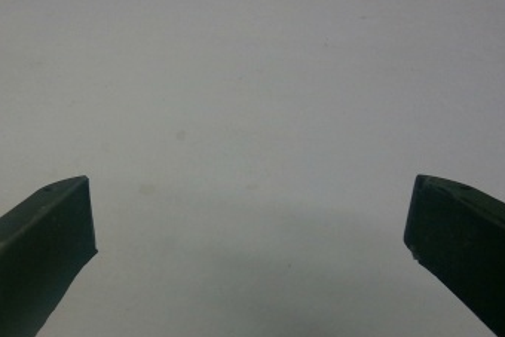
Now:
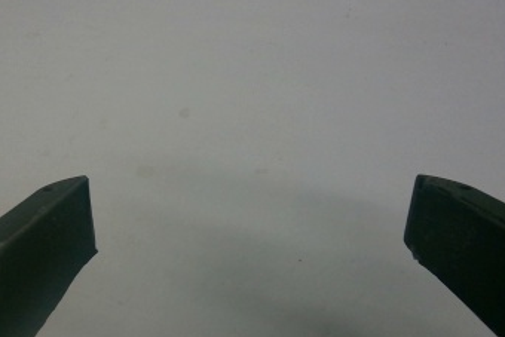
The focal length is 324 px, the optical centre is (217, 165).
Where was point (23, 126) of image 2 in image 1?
[26, 150]
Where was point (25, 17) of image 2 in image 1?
[28, 46]
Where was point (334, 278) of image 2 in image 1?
[331, 289]
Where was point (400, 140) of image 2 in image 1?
[387, 157]
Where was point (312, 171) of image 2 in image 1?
[306, 188]
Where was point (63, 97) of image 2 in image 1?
[65, 121]
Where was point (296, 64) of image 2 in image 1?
[287, 88]
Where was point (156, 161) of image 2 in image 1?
[157, 181]
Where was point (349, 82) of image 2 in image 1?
[338, 104]
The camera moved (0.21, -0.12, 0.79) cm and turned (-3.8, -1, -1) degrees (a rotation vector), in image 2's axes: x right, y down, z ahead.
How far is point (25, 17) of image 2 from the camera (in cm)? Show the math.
In image 1: (28, 46)
Lens distortion: small
Corrected for the turn = (28, 46) rotated by (3.8, 1, 1) degrees = (33, 19)
Disparity in x = 33 - 25 = 8 px, too small to triangulate
Estimated depth ≈ 27.3 cm
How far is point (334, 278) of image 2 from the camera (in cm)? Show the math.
In image 1: (331, 289)
Lens distortion: small
Corrected for the turn = (331, 289) rotated by (3.8, 1, 1) degrees = (333, 268)
Disparity in y = 268 - 278 = -10 px
Pixels from centre = 268 - 165 = 103 px
Depth = (focal length * move down - pixels from centre * move ahead) / disparity = (324 * (-0.12) - 103 * 0.79) / (-10) = (-38.88 - 81.37) / (-10) = -120.25 / (-10) = 12.0 cm
